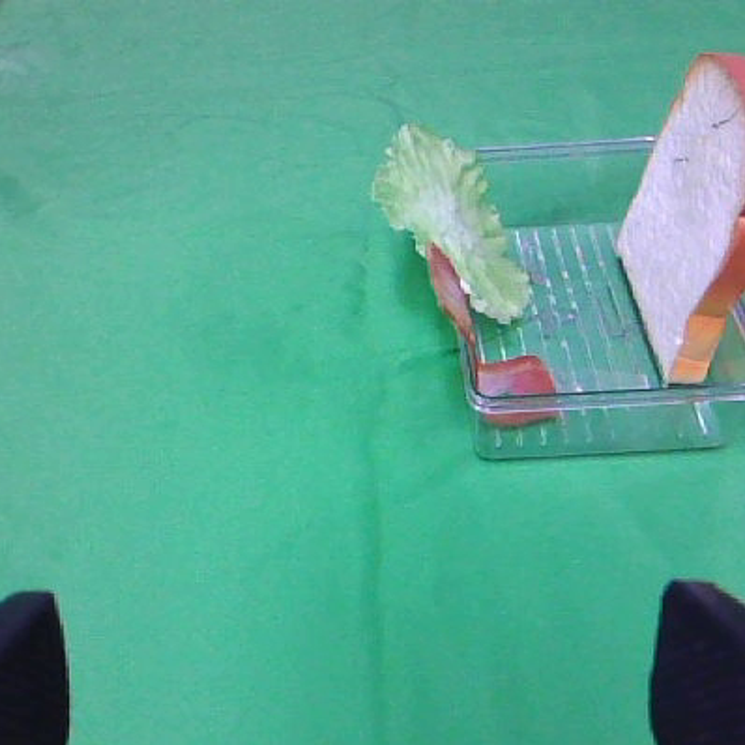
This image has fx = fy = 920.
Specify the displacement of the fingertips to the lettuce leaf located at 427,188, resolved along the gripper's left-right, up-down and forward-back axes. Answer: Right: 4.2 centimeters / up: 1.0 centimeters / forward: 38.1 centimeters
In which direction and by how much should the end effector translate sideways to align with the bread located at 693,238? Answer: Right: 16.2 centimeters
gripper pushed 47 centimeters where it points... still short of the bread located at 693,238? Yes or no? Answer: No
